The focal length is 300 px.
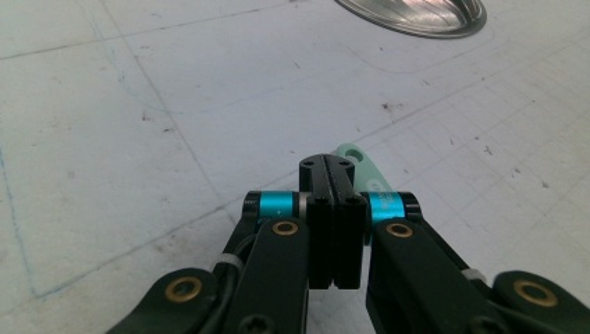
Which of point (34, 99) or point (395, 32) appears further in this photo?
point (395, 32)

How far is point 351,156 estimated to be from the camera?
0.143 metres

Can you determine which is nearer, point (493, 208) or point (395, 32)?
point (493, 208)

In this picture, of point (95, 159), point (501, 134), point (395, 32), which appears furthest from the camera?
point (395, 32)

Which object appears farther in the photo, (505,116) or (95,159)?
(505,116)

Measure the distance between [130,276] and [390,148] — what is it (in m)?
0.125

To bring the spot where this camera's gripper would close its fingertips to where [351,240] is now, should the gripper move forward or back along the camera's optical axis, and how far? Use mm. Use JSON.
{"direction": "back", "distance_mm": 37}

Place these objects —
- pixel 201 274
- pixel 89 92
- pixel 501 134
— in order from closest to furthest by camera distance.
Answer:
pixel 201 274
pixel 89 92
pixel 501 134

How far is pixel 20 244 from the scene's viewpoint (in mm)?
101

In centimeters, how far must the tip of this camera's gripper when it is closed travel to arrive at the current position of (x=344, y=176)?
2.6

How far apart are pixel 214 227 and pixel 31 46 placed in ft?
0.477

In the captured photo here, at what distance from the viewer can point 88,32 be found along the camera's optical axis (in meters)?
0.172

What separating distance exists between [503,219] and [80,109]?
0.663 ft

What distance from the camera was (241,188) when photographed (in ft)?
0.417

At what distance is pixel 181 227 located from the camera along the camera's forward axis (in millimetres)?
113

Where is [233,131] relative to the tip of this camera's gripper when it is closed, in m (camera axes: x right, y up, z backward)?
(-0.039, 0.025, -0.031)

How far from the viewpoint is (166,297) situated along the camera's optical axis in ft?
0.169

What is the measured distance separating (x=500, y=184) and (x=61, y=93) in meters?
0.218

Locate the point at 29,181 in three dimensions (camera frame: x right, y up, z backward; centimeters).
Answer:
(-10.2, -0.6, -11.5)

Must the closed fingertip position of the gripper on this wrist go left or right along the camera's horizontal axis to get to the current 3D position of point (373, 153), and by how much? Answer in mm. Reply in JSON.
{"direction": "right", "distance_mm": 29}

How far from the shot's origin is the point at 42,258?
0.327 feet

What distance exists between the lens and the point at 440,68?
0.673 feet

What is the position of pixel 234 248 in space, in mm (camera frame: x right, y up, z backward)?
(-14, -19, -72)

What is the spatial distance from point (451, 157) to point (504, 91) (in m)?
0.087

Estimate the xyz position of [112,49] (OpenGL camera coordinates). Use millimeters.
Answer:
(-102, 66, -167)

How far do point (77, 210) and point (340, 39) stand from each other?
0.181 metres

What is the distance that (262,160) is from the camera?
13.7 centimetres
